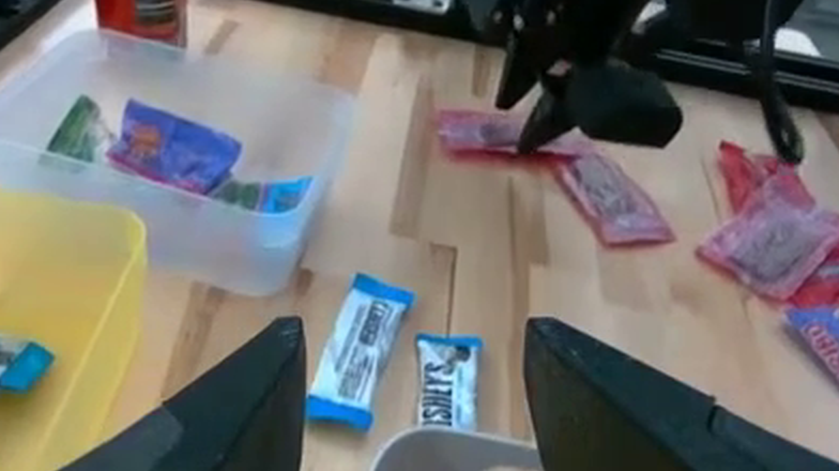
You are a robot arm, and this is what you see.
If you swept your gaze across the photo from one side edge to the other, which edge, left or right, should you start from to reach the purple-blue packet at (170, 150) as late as possible?

right

A tool is carried from the red packet at (617, 208) straight over to the purple-blue packet at (170, 150). Does it head right or left in the picture?

left

If the red packet at (617, 208) were pushed directly away from the centre of the photo, which way would it move in the image, left or right?

right

